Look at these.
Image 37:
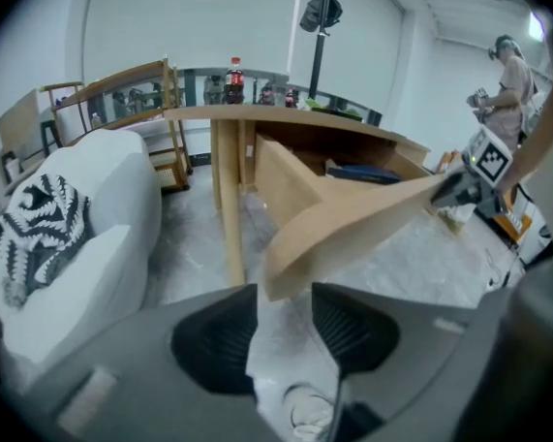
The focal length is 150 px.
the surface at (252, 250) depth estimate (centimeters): 52.1
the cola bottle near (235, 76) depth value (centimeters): 31.0
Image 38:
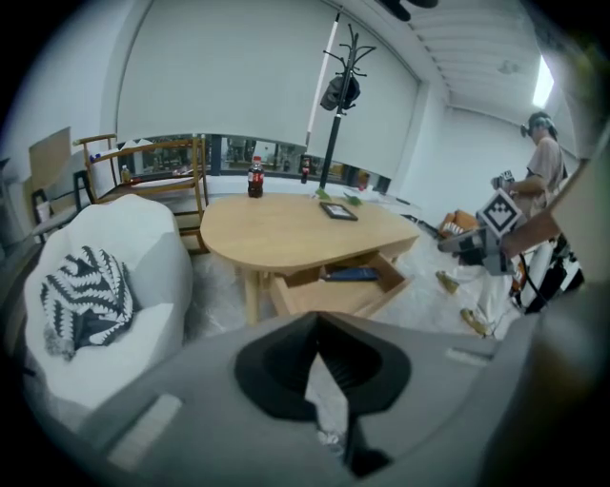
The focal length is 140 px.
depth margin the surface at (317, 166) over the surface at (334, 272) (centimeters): 126.1
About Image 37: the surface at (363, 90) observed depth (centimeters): 120.5
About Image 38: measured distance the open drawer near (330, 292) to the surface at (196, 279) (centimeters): 71.3
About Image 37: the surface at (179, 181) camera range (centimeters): 69.9
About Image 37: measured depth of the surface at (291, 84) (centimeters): 100.8
